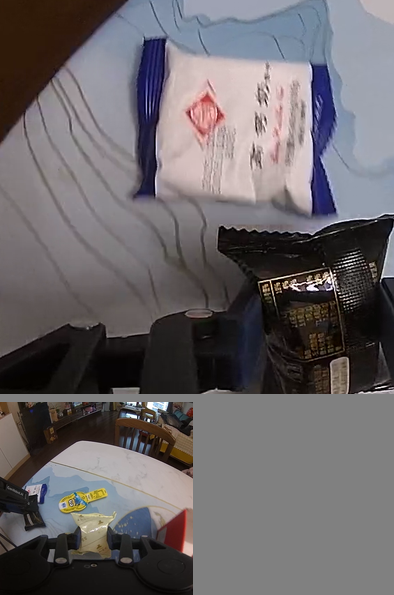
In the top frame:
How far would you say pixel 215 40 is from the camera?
220 mm

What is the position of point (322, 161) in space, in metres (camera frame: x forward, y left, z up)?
(0.211, -0.052, 0.015)

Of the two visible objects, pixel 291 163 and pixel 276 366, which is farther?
pixel 291 163

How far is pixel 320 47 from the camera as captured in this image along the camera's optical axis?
222mm

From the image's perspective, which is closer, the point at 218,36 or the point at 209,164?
the point at 209,164

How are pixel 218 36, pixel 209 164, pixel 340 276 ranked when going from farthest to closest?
pixel 218 36, pixel 209 164, pixel 340 276

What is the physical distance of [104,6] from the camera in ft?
3.38

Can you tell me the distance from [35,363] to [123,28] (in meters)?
0.16

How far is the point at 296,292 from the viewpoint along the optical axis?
142mm

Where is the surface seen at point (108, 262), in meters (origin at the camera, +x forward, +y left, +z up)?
(0.200, 0.035, -0.025)

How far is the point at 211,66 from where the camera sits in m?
0.20

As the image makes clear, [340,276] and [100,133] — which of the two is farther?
[100,133]

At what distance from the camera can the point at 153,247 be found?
0.20 meters

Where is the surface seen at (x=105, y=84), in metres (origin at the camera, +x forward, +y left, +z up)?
(0.214, 0.039, 0.046)

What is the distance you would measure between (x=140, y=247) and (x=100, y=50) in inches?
3.33

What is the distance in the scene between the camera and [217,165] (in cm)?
19.2

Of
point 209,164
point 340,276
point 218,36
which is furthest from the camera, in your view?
point 218,36

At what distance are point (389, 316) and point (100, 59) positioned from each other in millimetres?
156

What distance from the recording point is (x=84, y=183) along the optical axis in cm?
20.6

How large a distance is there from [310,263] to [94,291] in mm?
91

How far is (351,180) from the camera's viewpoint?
0.21 m

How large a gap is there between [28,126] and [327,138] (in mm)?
124

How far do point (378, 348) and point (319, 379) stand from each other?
0.02 meters
